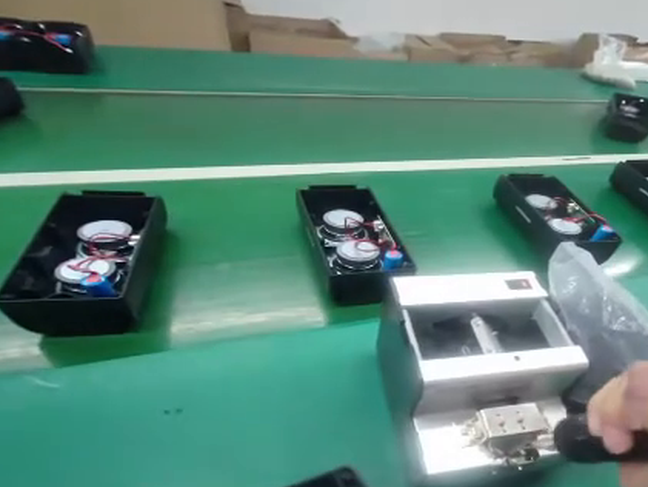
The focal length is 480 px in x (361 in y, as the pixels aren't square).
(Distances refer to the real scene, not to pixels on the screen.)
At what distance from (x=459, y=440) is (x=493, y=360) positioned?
0.086 metres

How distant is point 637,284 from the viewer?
28.96 inches

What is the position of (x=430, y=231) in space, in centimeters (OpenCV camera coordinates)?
(16.4, -2.5, 72.6)

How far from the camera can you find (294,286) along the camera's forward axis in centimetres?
59.7

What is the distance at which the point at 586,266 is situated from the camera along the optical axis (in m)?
0.329

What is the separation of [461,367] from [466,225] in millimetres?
473

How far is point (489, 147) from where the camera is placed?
1.168 m

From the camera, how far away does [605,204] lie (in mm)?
810

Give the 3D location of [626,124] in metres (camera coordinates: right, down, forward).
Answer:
(0.684, -0.367, 1.012)

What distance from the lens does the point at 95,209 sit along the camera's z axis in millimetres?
645

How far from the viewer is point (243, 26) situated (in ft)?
8.763

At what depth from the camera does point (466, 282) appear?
37.2 centimetres

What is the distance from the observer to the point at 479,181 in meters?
0.760

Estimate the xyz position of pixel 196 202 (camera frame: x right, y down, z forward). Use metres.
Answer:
(-0.168, -0.070, 0.760)
